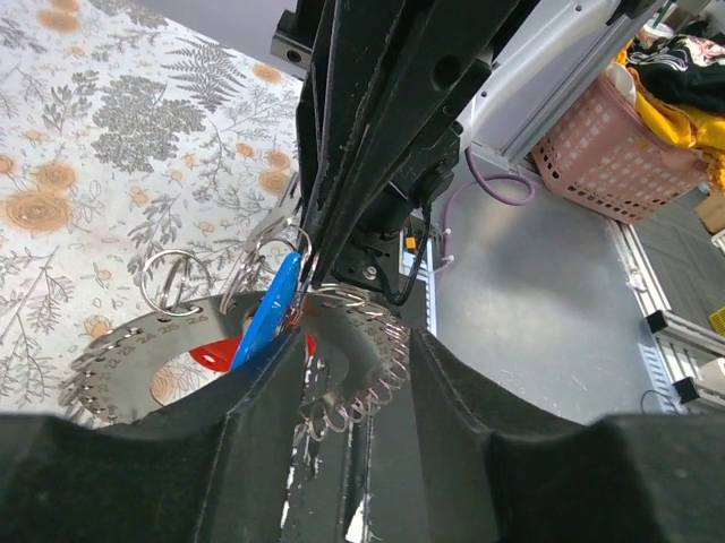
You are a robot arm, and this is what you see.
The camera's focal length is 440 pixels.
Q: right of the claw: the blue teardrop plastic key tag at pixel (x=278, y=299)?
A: No.
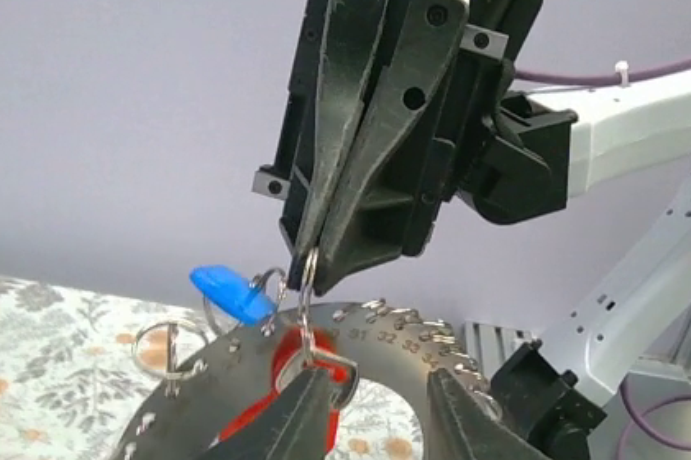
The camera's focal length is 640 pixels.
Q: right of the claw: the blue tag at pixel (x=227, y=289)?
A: No.
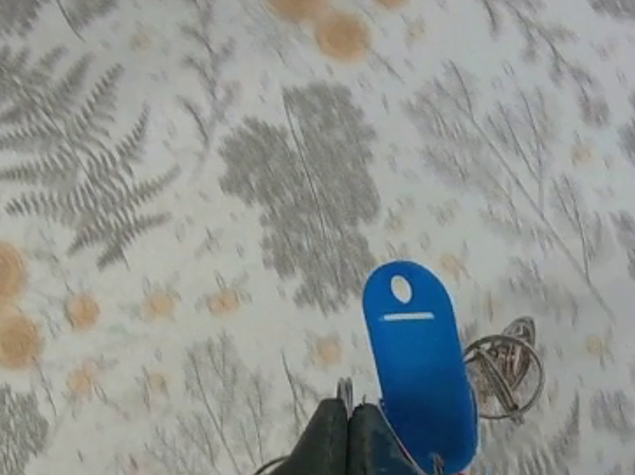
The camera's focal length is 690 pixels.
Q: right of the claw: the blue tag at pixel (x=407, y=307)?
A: Yes.
